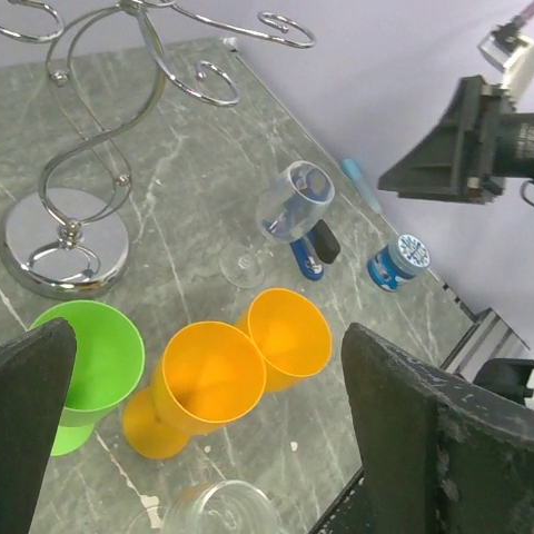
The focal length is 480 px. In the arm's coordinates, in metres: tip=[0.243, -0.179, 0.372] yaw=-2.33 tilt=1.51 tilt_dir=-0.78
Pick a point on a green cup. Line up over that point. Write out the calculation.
Green cup: at (110, 347)
Going straight down, the gripper lands at: (56, 505)
Error right in the picture ≈ 0.006 m
Error up in the picture ≈ 0.097 m
Picture right, in the arm's axes = (cos(yaw), sin(yaw)) = (cos(-2.33), sin(-2.33)) = (-0.688, -0.725)
Picture up, in the arm's axes = (-sin(yaw), cos(yaw)) = (0.725, -0.688)
Move = error right * picture right + error up * picture up = 0.006 * (-0.688, -0.725) + 0.097 * (0.725, -0.688) = (0.066, -0.071) m
Goal = tip + move = (0.243, -0.179) + (0.066, -0.071) = (0.309, -0.250) m
Length of the move = sqrt(0.066^2 + (-0.071)^2) = 0.097 m
Lined up before the move (within 0.02 m)? 0.097 >= 0.02, so no
